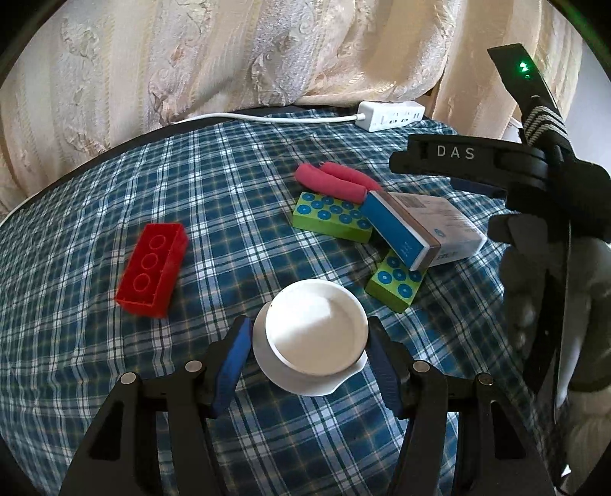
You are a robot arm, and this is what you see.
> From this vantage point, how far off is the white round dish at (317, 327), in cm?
Approx. 10.8 cm.
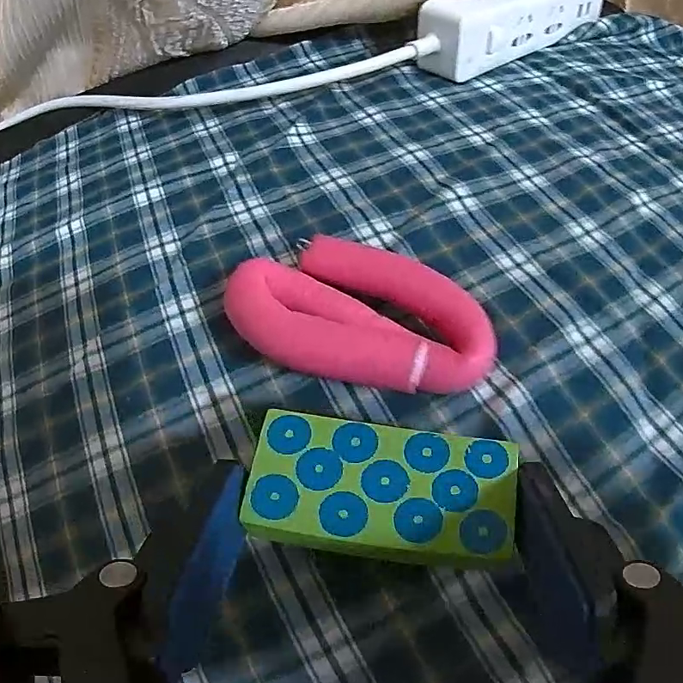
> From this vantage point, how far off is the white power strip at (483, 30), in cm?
Approx. 25.5 cm.
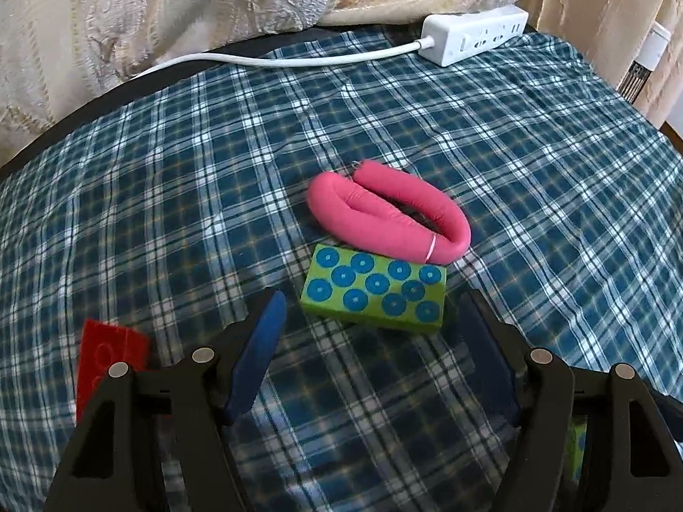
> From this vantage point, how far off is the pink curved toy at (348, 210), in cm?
Approx. 14.0 cm.
